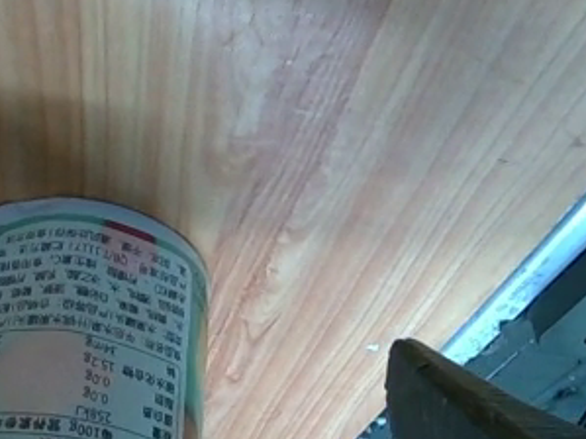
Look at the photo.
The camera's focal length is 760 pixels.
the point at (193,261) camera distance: 177 mm.
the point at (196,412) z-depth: 158 mm.
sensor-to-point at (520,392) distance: 250 mm.
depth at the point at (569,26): 135 mm.
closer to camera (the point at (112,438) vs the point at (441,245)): The point at (112,438).
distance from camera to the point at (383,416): 265 mm.
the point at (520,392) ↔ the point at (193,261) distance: 128 mm.
